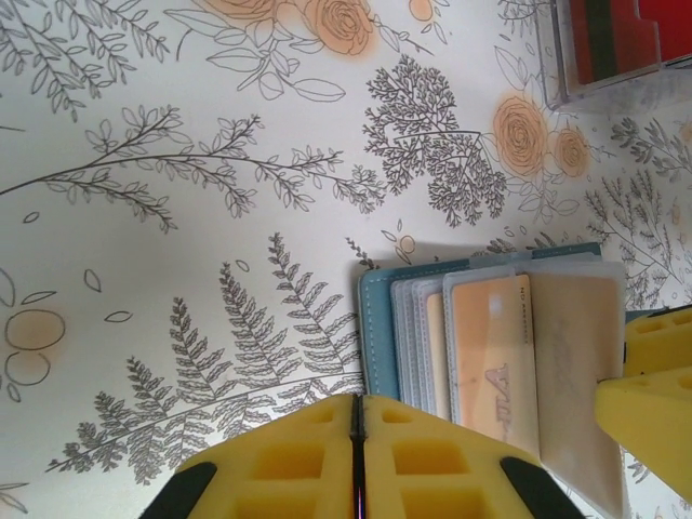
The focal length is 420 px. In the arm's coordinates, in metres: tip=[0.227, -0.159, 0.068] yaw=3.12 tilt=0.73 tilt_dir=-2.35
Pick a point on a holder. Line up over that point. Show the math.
Holder: at (611, 41)
Where the gripper would land: (269, 371)
Error right in the image ≈ 0.168 m
Error up in the image ≈ 0.147 m
Image right, in the arm's axes = (cos(yaw), sin(yaw)) = (cos(3.12), sin(3.12)) = (-1.000, 0.022)
Image up, in the arm's axes = (-sin(yaw), cos(yaw)) = (-0.022, -1.000)
Move = error right × image right + error up × image up = 0.168 × (-1.000, 0.022) + 0.147 × (-0.022, -1.000) = (-0.171, -0.143) m
Goal = tip + move = (0.227, -0.159) + (-0.171, -0.143) = (0.056, -0.302) m
Length of the move = √((-0.171)² + (-0.143)²) = 0.223 m
Lined up to begin with (within 0.02 m)? 0.223 ≥ 0.02, so no
